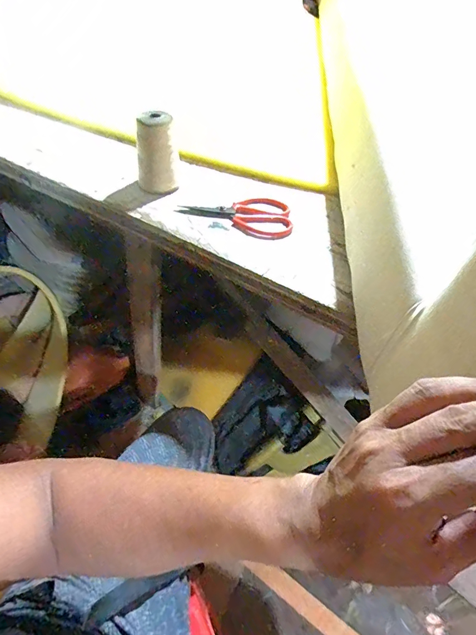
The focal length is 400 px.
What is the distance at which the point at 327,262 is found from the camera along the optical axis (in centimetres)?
61.7

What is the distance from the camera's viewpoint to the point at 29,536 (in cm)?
28.7

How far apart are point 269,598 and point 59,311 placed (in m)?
0.970

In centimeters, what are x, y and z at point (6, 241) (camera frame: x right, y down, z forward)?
(-69.9, -23.0, 119.8)

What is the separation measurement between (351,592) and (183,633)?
650 millimetres

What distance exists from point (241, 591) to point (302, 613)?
14.7 cm

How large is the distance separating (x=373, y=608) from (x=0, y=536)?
1.007m

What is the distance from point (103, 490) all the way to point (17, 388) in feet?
2.998

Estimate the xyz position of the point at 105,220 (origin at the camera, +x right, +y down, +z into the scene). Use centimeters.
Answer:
(-22.7, -16.7, 68.0)

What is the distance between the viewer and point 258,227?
2.116 ft

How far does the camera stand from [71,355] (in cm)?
108.5

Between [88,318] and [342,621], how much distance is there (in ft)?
3.157

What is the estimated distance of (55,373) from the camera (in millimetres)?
1099

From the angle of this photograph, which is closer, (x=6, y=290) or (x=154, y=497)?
(x=154, y=497)

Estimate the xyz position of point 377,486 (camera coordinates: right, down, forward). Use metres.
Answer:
(0.070, 0.085, 0.198)

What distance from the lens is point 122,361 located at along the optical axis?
3.604 feet

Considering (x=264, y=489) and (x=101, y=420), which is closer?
(x=264, y=489)

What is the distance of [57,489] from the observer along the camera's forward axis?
31.8cm

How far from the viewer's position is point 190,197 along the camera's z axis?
683mm

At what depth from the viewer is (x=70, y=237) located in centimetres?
119.5

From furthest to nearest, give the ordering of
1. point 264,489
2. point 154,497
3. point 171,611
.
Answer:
point 171,611, point 154,497, point 264,489

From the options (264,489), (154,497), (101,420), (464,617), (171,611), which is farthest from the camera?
(101,420)
